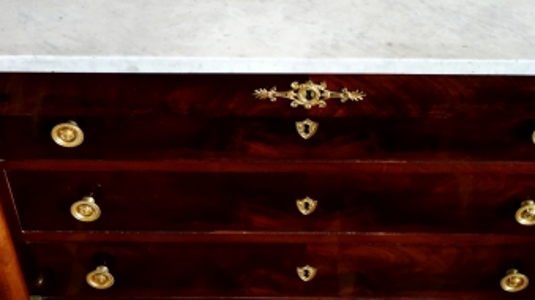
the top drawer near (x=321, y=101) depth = 1.84 metres.
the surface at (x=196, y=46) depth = 1.77 metres.
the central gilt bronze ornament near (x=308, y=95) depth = 1.83 metres.
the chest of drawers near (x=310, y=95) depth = 1.83 metres.
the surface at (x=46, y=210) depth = 2.04 metres.
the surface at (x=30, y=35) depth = 1.79 metres.
